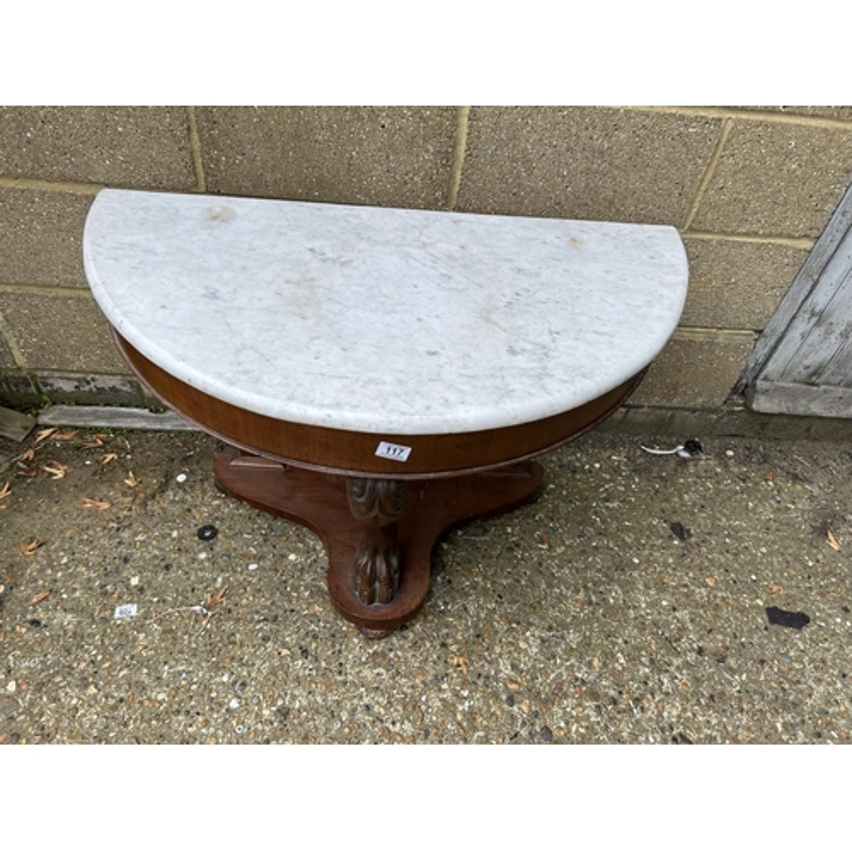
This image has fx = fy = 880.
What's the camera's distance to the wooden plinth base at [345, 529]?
about 2.06m

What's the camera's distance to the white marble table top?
about 1.52m

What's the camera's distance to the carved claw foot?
about 1.86m

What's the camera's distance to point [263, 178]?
about 1.90m

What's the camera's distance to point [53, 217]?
about 1.97m

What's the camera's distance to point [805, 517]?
about 2.35m

